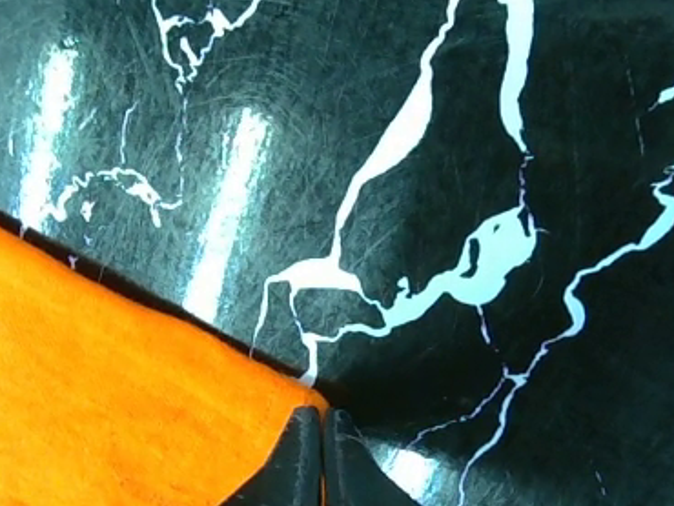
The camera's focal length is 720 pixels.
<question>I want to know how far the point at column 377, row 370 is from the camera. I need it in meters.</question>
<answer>0.146 meters</answer>
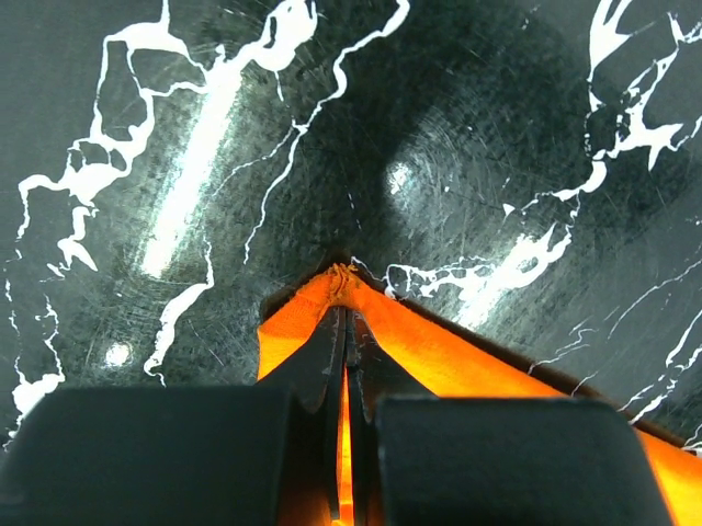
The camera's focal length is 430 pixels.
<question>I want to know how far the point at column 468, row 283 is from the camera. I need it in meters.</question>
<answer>0.152 meters</answer>
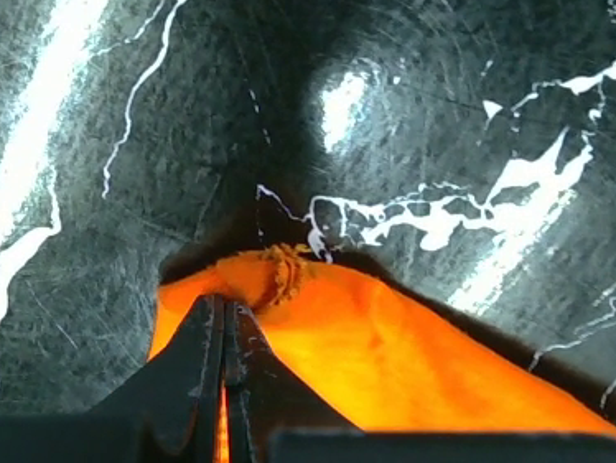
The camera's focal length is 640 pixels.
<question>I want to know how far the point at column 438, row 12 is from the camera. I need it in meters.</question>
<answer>0.133 meters</answer>
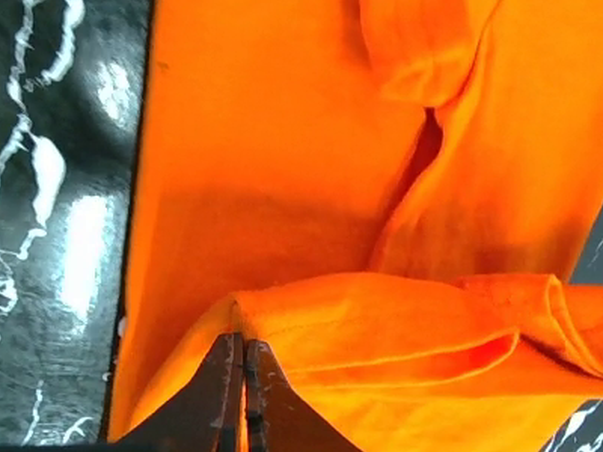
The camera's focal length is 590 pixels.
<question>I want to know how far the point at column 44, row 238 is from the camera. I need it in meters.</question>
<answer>0.178 meters</answer>
